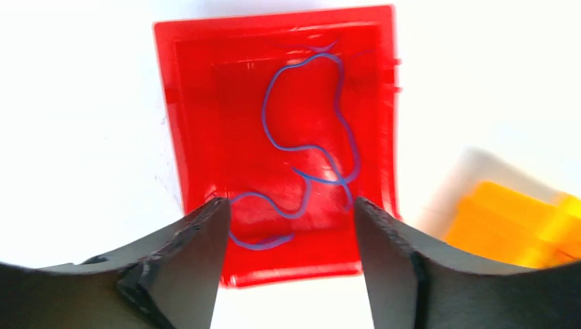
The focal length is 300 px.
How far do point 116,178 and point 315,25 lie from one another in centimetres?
20.4

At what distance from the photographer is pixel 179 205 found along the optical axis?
252 millimetres

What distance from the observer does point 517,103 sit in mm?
251

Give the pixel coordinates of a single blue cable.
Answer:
(265,113)

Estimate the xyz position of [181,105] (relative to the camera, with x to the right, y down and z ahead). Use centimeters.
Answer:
(-5.8, -3.4, 15.5)

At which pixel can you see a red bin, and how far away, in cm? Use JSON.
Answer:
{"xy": [170, 117], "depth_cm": 15.5}

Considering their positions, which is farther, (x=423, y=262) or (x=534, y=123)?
(x=534, y=123)

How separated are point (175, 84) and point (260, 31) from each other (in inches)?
2.04

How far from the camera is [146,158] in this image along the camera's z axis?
0.803 feet

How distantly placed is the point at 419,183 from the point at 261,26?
190 millimetres

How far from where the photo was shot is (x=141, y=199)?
252 mm

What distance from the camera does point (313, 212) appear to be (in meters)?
0.251

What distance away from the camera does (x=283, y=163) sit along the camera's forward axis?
242mm

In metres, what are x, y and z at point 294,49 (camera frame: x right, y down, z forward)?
(0.002, -0.092, 0.224)

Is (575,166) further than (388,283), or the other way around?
(575,166)

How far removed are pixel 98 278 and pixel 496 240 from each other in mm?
238

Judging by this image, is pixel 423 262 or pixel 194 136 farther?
pixel 194 136

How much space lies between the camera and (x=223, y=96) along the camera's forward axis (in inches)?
9.01

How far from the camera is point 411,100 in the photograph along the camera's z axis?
245 mm
